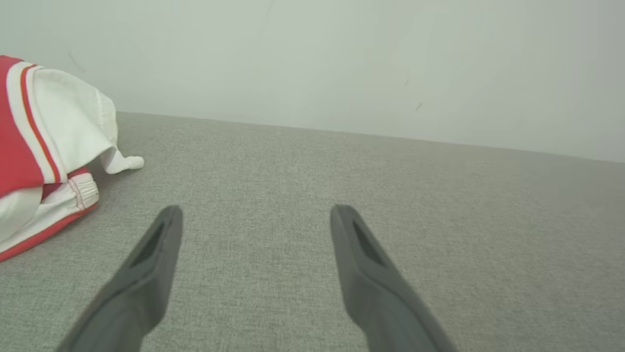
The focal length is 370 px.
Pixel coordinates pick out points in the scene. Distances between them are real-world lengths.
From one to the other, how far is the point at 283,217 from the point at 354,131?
419 millimetres

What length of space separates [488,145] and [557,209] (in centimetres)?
36.4

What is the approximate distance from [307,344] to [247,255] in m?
0.074

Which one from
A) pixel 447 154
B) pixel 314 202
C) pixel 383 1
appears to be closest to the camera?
pixel 314 202

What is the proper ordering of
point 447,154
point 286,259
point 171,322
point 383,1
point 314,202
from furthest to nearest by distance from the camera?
1. point 383,1
2. point 447,154
3. point 314,202
4. point 286,259
5. point 171,322

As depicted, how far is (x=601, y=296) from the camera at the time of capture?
27.6 cm

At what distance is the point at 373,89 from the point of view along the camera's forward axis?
653mm

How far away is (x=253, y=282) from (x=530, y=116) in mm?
643

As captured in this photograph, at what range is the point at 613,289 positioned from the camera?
28.5 centimetres

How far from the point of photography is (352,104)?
0.662 meters

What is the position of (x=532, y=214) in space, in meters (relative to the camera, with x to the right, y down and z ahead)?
(0.194, 0.035, 0.357)

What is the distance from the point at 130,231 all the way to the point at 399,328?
0.750 ft

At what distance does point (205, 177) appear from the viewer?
12.72 inches

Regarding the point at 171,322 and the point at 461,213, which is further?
the point at 461,213

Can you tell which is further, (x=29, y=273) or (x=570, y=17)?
(x=570, y=17)

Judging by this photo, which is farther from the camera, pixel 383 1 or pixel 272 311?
pixel 383 1

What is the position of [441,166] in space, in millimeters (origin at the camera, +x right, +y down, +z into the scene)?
(137, -9, 424)

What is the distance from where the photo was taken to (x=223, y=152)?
0.374 meters

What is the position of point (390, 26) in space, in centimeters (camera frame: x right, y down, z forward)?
(11.6, -22.9, 61.1)

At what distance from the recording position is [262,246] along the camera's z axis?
25.8 centimetres

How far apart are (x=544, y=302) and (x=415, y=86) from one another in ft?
1.509

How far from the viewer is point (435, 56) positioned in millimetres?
638

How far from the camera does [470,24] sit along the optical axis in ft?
2.043
